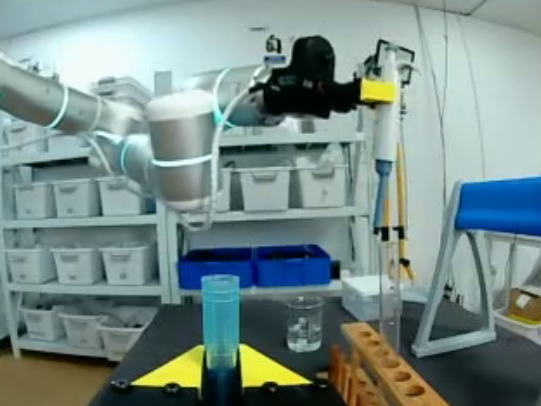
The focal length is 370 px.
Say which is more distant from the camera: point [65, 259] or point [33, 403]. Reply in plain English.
Point [65, 259] is the more distant one.
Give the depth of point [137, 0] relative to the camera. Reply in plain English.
Its depth is about 244 cm.
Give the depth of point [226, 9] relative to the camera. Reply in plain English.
Somewhere near 257 cm.
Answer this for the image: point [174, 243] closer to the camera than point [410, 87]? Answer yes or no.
Yes.
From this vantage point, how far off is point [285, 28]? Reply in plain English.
Around 260 cm.
